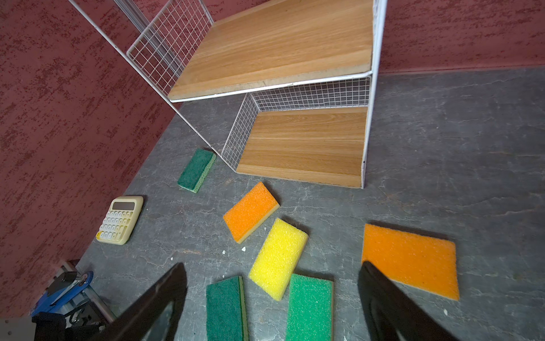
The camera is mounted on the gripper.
nearer the camera, the dark green rectangular foam sponge @ (192, 178) or the yellow sponge @ (281, 251) = yellow sponge
object width the yellow sponge @ (281, 251) (m) = 0.069
the yellow sponge @ (281, 251) → the orange sponge @ (415, 259) length (m) = 0.205
camera-to-orange sponge @ (415, 259) distance (m) = 0.278
